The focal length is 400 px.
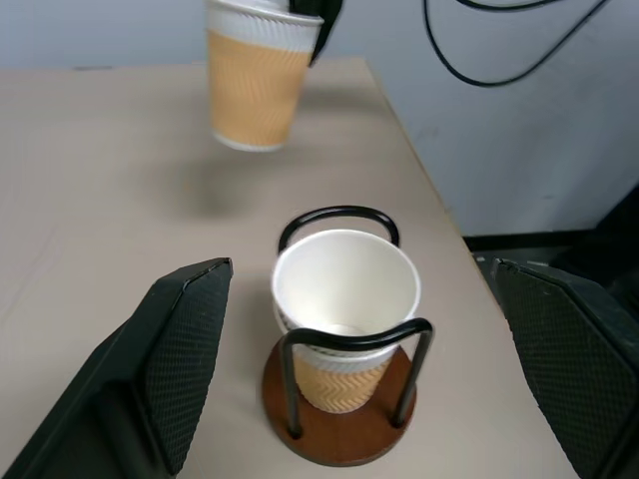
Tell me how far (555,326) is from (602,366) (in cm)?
1.3

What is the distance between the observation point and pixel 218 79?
0.264m

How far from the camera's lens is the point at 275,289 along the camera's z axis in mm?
195

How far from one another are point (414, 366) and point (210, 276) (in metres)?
0.151

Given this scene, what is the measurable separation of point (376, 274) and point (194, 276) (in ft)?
0.513

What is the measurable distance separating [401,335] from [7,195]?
44.6 cm

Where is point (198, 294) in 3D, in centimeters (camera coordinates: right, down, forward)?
(-2.4, 1.1, 7.9)

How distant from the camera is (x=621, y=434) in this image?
0.061 m

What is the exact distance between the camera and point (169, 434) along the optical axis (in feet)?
0.220

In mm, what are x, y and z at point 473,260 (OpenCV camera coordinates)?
(138, 18, 352)

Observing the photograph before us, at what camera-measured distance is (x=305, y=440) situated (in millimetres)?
241

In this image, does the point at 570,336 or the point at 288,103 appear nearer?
the point at 570,336

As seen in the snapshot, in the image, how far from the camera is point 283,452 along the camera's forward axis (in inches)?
9.63

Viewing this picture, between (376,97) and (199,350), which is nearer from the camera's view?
(199,350)

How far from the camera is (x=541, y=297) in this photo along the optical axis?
0.266 ft

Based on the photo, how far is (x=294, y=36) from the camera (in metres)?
0.243

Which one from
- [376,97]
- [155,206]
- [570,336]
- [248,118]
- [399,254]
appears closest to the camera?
[570,336]

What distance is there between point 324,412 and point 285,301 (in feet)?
0.287

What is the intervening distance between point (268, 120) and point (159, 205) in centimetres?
17.7

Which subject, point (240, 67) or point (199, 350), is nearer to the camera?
point (199, 350)

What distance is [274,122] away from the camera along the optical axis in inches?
11.13

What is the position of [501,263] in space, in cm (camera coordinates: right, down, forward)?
(4.6, 0.6, 10.0)

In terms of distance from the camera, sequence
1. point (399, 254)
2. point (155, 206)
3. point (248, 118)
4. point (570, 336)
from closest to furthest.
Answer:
point (570, 336)
point (399, 254)
point (248, 118)
point (155, 206)
